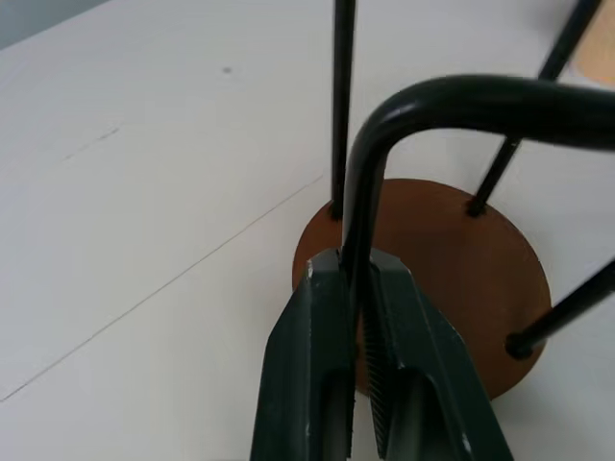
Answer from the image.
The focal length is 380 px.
Prompt: Depth-wise, which is further back, the spot at pixel (75, 157) or the spot at pixel (332, 327)?
Options: the spot at pixel (75, 157) | the spot at pixel (332, 327)
Response: the spot at pixel (75, 157)

Prompt: Is the spot at pixel (376, 281) more in the foreground than the spot at pixel (528, 333)?
Options: No | Yes
Response: Yes

Prompt: Which is at a greater distance from the camera, the spot at pixel (82, 157) or the spot at pixel (389, 303)?
Options: the spot at pixel (389, 303) | the spot at pixel (82, 157)
Response: the spot at pixel (82, 157)

Prompt: Depth to the spot at pixel (381, 110), please.
Options: 0.060 m | 0.032 m
Response: 0.060 m

Prompt: what is distance between the spot at pixel (389, 303) and the spot at pixel (376, 281)
Use metres.
Response: 0.007 m

Prompt: Find the real distance, not the image one, between the spot at pixel (75, 157) and the spot at pixel (381, 110).
Options: 0.181 m | 0.313 m | 0.541 m
Response: 0.313 m

Prompt: The spot at pixel (528, 333) to the spot at pixel (332, 327), how far?
Options: 0.018 m | 0.187 m | 0.085 m | 0.039 m
Response: 0.085 m

